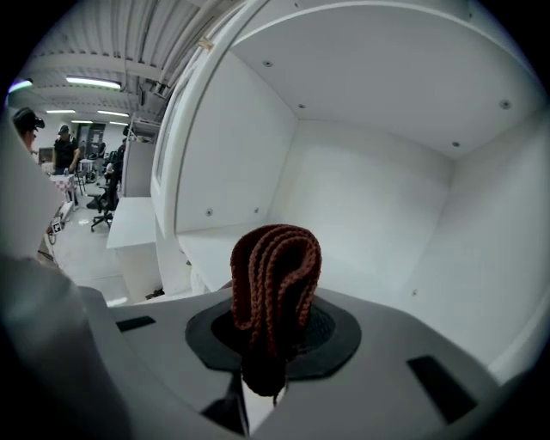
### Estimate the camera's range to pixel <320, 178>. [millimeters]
290 mm.

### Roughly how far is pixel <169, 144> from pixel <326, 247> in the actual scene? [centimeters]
35.6 cm.

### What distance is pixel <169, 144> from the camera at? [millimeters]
143 mm.

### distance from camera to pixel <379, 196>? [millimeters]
228 mm.

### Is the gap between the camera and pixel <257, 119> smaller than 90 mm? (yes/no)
No.

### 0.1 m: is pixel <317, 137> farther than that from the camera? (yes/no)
Yes.

